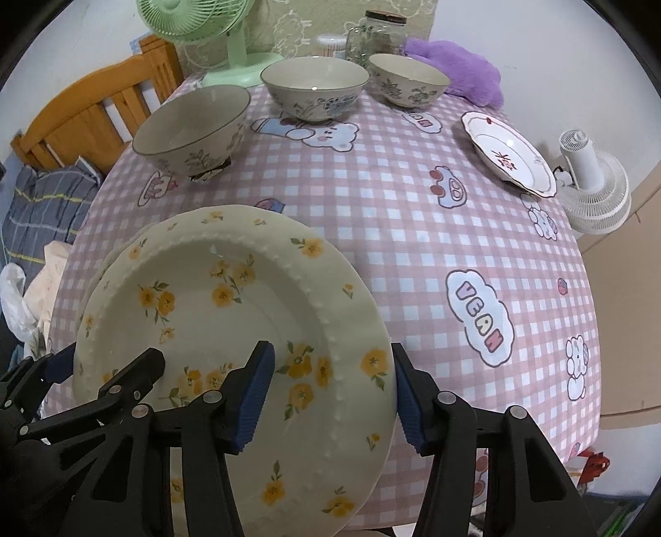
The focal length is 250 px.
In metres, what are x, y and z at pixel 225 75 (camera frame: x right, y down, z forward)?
(-0.180, -0.364, 0.307)

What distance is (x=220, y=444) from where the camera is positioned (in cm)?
6.0

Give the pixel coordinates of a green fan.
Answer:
[231, 49]

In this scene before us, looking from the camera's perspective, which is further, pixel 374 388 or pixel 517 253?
pixel 517 253

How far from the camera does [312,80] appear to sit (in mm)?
258

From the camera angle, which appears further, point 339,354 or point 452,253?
point 452,253

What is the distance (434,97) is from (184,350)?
0.403m

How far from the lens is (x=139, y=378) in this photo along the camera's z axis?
0.099 m

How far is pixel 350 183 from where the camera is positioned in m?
0.239

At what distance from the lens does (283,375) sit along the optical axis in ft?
0.387

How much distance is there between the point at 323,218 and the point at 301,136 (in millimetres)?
127

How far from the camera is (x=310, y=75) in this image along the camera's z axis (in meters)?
0.253

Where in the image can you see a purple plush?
(459, 70)

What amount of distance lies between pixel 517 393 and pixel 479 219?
0.183 m

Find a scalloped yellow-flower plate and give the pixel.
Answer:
(113, 256)

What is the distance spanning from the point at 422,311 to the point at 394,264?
46mm

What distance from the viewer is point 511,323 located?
195 millimetres

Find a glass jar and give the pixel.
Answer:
(376,37)

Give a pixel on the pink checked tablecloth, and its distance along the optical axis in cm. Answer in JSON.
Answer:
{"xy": [413, 231], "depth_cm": 22.2}

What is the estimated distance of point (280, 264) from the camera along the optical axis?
0.121m

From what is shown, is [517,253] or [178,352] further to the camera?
[517,253]

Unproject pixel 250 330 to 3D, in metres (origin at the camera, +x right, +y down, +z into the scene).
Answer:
(-0.041, 0.025, 0.130)
